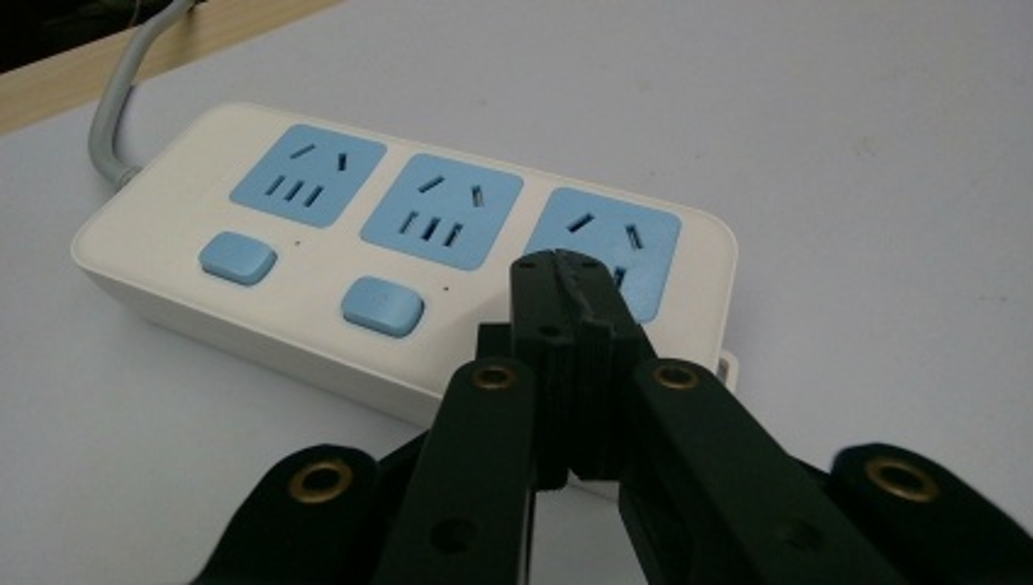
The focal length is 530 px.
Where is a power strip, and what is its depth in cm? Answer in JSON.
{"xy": [303, 230], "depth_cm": 13.7}
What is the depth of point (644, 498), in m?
0.076
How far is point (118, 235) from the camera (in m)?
0.140
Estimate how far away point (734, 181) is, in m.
0.178
